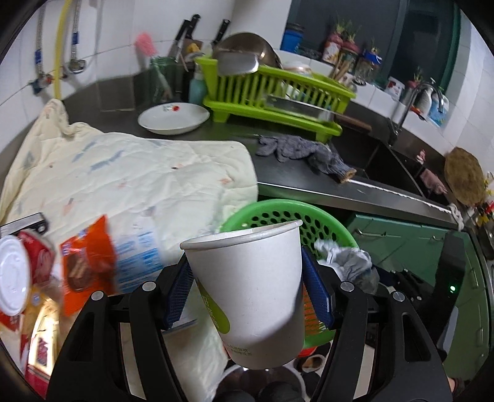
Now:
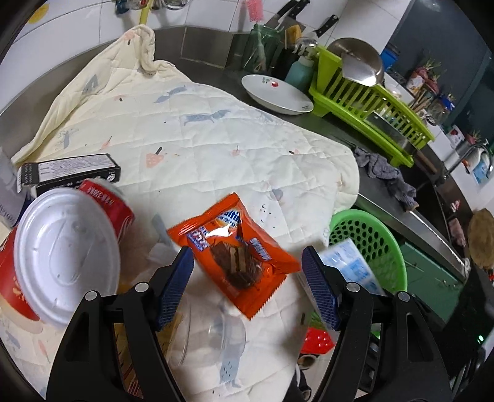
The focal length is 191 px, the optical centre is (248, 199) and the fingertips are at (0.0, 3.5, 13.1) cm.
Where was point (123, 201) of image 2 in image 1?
[40, 242]
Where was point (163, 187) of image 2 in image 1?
[72, 227]
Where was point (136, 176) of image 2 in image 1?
[59, 223]
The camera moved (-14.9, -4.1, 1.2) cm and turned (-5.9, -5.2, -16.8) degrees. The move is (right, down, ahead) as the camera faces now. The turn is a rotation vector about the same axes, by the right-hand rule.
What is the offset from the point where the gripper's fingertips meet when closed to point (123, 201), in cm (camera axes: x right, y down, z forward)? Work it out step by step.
Same point in image 1: (40, 242)
Lens distortion: too large to triangulate
Depth ≈ 13.3 cm
Right of the camera ≈ -10.3 cm
Down from the camera ≈ 0.1 cm
From the fingertips = (right, down, depth) − fingertips = (-10.3, 0.1, 13.3) − (0.0, 3.5, 13.1) = (-10.3, -3.4, 0.2) cm
Between the fingers? no
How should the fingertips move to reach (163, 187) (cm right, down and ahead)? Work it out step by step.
Same point in image 1: (72, 227)
Lens distortion: too large to triangulate
Depth ≈ 20.7 cm
Right of the camera ≈ -10.0 cm
Down from the camera ≈ -1.5 cm
From the fingertips = (right, down, depth) − fingertips = (-10.0, -1.5, 20.7) − (0.0, 3.5, 13.1) = (-10.0, -5.0, 7.6) cm
Between the fingers? no
